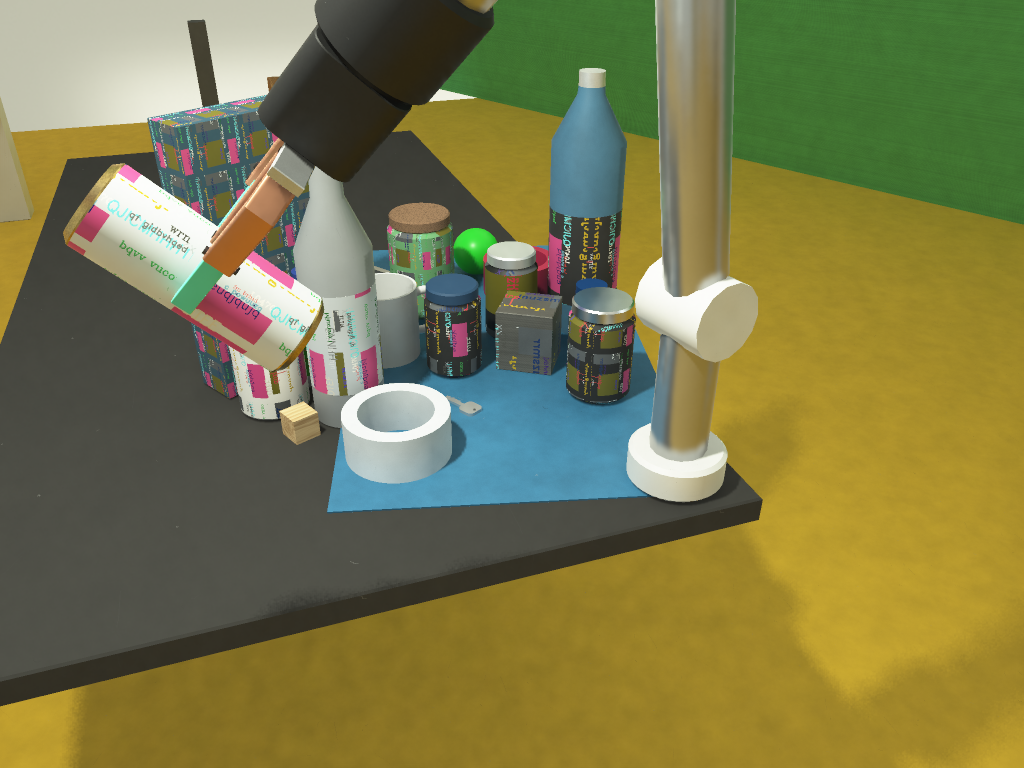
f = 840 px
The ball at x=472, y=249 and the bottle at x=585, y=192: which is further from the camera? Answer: ball
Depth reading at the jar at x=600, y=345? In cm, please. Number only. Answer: 88.1
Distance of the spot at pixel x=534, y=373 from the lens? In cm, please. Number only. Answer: 98.3
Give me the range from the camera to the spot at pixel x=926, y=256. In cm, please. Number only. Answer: 316.8
